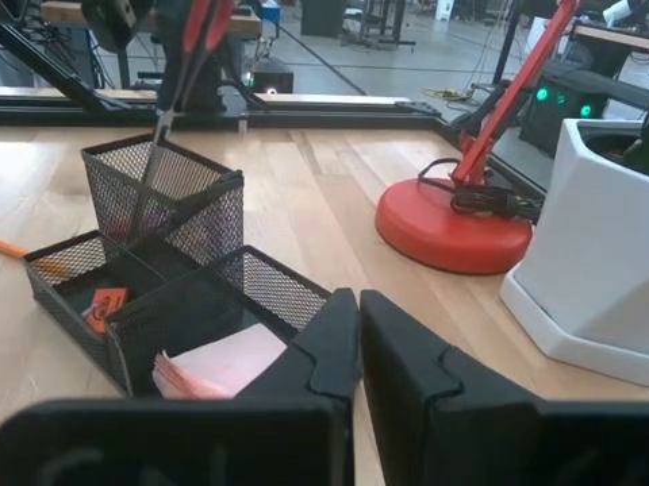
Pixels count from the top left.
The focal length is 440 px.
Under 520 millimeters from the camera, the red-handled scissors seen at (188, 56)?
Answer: Yes.
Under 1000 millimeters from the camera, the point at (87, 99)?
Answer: Yes.
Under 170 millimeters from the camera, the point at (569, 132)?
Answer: No.
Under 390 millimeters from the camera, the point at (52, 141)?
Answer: No.
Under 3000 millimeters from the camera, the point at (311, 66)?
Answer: No.
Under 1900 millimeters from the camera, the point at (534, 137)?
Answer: No.
